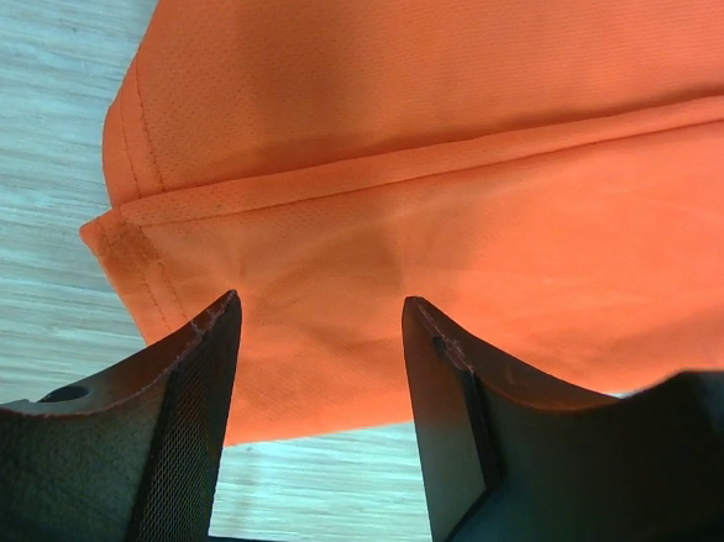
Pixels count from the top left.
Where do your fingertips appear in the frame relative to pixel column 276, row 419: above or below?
Above.
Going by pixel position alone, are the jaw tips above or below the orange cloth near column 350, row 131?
Below.
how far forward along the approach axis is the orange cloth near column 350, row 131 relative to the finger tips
31 millimeters.
